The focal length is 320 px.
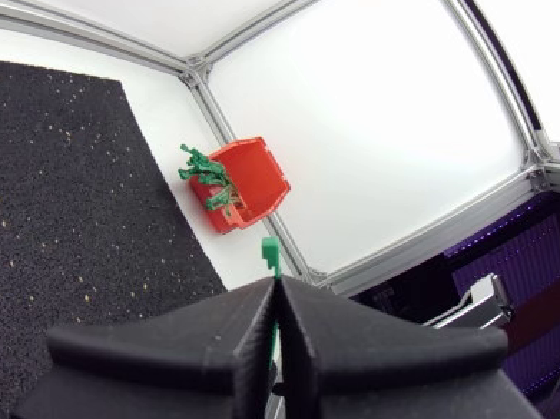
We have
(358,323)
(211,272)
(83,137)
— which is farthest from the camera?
(211,272)

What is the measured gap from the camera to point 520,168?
720 mm

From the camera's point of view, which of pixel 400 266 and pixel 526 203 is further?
pixel 526 203

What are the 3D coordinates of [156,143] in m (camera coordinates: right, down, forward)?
(-0.227, -0.120, 0.560)

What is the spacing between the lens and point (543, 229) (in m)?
2.162

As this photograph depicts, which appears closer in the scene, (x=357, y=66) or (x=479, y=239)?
(x=357, y=66)

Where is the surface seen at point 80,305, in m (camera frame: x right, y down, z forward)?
(-0.192, 0.096, 0.264)

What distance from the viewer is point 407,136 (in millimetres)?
781

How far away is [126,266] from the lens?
1.141 ft

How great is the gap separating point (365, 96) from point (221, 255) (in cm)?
53.5

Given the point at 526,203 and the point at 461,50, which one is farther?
the point at 526,203

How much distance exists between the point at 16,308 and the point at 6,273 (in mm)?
31

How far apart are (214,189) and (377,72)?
0.524 metres

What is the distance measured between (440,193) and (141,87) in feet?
2.529

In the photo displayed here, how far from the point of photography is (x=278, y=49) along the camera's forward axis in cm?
79.8

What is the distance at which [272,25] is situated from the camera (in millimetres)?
781

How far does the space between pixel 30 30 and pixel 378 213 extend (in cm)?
86.4

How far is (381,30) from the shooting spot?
0.733m

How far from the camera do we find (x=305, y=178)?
33.84 inches

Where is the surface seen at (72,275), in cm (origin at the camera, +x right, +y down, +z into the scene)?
(-20.5, 6.8, 27.0)

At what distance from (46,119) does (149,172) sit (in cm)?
19.2

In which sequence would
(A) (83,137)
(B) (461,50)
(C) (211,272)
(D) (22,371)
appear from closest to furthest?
(D) (22,371)
(A) (83,137)
(C) (211,272)
(B) (461,50)

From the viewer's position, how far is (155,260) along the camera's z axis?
400 mm
